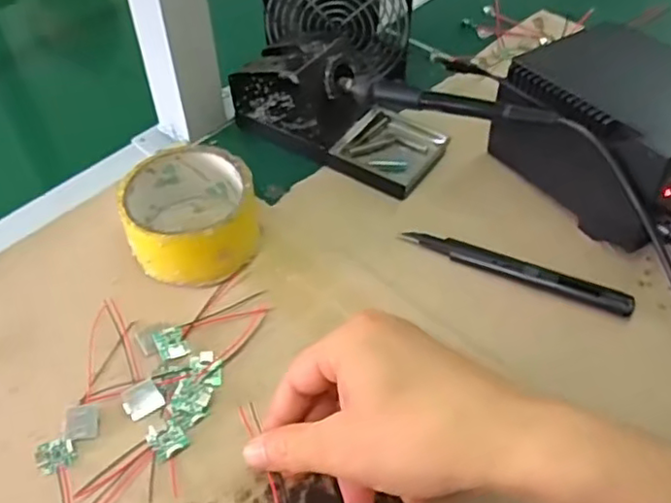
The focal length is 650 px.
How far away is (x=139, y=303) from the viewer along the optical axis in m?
0.410

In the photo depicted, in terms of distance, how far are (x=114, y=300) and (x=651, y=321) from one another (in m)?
0.334

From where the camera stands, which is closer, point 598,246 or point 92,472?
point 92,472

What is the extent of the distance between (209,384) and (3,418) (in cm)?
11.6

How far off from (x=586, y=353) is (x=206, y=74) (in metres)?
0.333

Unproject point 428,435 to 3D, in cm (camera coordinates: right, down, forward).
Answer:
(3.8, 7.5, 26.5)

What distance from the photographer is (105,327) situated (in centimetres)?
38.2

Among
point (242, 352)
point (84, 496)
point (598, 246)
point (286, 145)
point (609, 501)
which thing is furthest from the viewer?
point (286, 145)

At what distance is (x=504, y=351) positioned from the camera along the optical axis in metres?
0.400

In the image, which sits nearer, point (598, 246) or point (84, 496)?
point (84, 496)

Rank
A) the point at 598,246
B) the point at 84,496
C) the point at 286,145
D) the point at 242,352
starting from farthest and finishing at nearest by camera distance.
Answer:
the point at 286,145 → the point at 598,246 → the point at 242,352 → the point at 84,496

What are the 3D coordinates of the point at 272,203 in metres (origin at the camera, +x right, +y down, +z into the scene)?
(-0.046, -0.035, 0.474)

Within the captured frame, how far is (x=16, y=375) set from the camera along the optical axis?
377 millimetres

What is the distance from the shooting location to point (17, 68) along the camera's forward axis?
0.864 m

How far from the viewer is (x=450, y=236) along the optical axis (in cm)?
44.4

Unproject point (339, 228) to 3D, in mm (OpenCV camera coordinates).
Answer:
(3, -16, 452)

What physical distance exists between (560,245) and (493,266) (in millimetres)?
55

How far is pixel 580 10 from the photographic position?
1.002 meters

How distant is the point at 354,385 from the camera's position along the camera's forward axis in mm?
283

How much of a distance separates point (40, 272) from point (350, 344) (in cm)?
24.2

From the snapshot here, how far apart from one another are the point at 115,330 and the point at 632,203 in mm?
324

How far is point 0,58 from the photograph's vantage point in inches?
32.76

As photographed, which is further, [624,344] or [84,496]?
[624,344]
